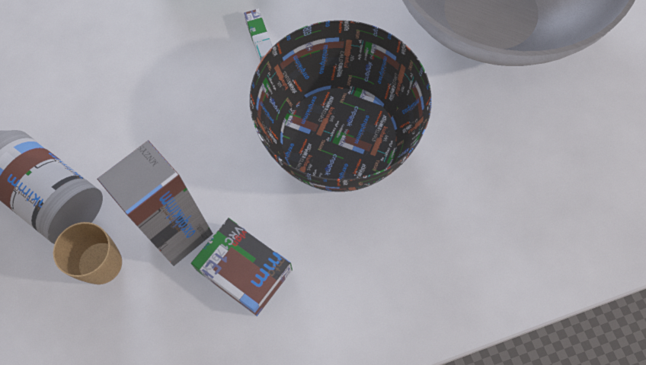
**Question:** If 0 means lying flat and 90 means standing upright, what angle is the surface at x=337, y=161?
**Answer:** Approx. 0°.

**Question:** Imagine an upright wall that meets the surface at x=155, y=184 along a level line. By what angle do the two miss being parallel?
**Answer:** Approx. 90°.

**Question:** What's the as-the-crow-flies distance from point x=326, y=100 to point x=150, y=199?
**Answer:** Approx. 24.6 centimeters.

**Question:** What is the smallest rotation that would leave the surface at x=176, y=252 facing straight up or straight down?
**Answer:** Approx. 90°.

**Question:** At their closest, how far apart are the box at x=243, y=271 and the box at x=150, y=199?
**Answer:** Approx. 1.0 centimeters.

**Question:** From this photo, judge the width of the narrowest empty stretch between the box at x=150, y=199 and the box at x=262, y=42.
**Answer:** Approx. 16.6 centimeters.

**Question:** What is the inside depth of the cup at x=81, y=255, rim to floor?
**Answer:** Approx. 4.7 centimeters.

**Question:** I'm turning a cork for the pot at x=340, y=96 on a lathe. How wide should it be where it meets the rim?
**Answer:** Approx. 15.6 centimeters.

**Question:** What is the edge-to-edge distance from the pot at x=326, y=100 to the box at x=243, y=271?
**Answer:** Approx. 6.3 centimeters.

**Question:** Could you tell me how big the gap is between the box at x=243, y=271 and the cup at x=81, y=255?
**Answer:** Approx. 6.6 centimeters.

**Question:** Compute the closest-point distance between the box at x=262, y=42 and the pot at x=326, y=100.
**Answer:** Approx. 4.5 centimeters.

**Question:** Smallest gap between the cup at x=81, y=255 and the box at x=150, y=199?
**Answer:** Approx. 2.5 centimeters.

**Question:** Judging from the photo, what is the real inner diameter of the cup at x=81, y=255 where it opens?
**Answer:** Approx. 4.6 centimeters.

